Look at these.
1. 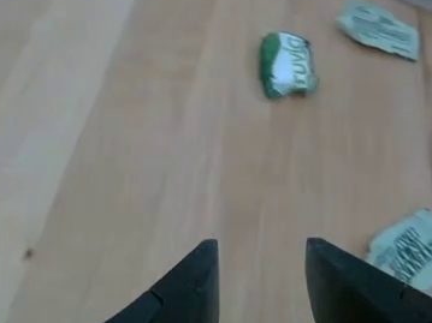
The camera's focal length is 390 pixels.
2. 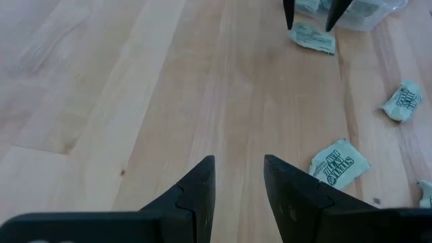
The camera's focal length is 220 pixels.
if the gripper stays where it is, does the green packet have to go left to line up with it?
Yes
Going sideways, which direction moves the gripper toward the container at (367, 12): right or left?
Right
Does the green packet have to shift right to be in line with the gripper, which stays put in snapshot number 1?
No
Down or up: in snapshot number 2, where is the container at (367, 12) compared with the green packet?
Up
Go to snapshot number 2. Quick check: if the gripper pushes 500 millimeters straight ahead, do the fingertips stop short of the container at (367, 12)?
No
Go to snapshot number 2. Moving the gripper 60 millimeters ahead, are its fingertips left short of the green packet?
Yes
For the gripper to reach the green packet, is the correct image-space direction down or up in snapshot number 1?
Up
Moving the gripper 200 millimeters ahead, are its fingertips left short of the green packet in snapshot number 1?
No
